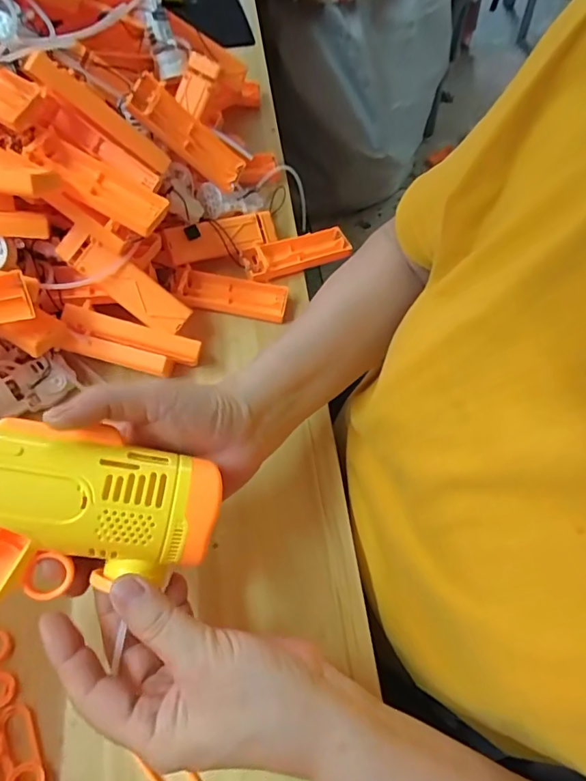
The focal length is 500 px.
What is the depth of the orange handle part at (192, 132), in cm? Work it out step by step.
Edges: (132, 86), (236, 182)
Actual span ~ 12.3 cm
Span in the image = sqrt((236 - 132)**2 + (182 - 86)**2) = 142 px
Distance from the camera = focal length * actual span / span in the image = 500 * 12.3 / 142 = 43.3 cm
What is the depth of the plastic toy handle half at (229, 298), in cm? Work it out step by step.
Edges: (171, 282), (286, 307)
Actual span ~ 10.7 cm
Span in the image = sqrt((286 - 171)**2 + (307 - 282)**2) = 118 px
Distance from the camera = focal length * actual span / span in the image = 500 * 10.7 / 118 = 45.3 cm
